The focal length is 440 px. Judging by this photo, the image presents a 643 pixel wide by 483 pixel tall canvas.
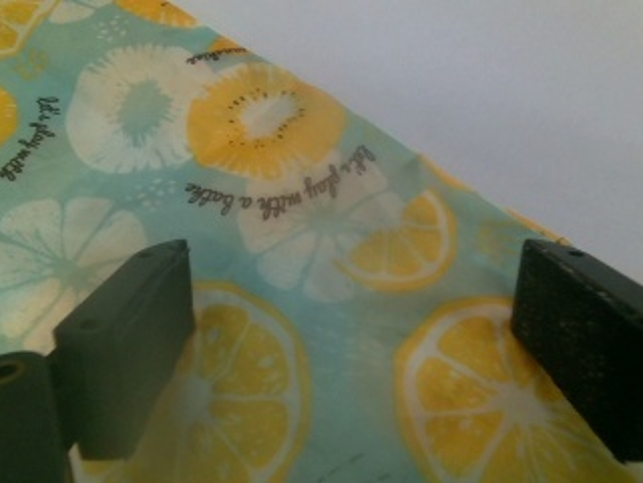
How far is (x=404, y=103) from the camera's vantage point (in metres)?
0.128

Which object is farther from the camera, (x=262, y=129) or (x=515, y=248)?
(x=262, y=129)

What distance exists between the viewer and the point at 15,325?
83 mm

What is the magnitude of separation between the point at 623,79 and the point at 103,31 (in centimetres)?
16.1

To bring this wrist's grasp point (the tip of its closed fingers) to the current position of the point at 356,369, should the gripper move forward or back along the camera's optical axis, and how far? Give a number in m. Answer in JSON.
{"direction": "back", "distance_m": 0.025}

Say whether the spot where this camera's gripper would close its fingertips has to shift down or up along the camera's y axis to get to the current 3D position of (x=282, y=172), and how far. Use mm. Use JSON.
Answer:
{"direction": "up", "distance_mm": 26}

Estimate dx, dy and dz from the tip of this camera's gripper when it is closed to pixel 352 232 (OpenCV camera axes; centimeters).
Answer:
(0.0, -1.0, -1.7)

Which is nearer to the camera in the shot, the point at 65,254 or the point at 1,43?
the point at 65,254

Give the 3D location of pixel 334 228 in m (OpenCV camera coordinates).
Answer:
(0.003, -0.003, 0.095)

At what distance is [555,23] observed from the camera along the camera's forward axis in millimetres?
144

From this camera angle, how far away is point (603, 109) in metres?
0.127

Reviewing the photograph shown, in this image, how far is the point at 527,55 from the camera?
13.8 cm

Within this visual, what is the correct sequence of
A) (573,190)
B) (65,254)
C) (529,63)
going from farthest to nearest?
1. (529,63)
2. (573,190)
3. (65,254)

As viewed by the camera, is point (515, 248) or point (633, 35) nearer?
point (515, 248)

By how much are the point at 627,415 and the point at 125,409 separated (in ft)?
0.233

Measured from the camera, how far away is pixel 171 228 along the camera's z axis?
0.093 meters

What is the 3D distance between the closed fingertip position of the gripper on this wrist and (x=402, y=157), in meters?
0.033

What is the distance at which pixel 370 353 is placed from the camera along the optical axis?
0.089 m

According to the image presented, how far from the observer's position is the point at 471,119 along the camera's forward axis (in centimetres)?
12.6

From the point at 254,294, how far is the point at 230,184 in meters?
0.030

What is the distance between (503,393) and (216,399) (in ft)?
0.171

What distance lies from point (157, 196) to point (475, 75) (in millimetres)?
100

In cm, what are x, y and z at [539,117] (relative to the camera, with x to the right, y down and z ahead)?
(6.2, -3.5, 12.6)

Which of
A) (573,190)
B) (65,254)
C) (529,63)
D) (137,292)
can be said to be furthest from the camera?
(529,63)

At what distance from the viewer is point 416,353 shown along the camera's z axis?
0.090m

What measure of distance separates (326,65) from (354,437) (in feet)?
0.352

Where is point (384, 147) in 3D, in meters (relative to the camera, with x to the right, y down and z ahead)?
(0.016, -0.024, 0.114)
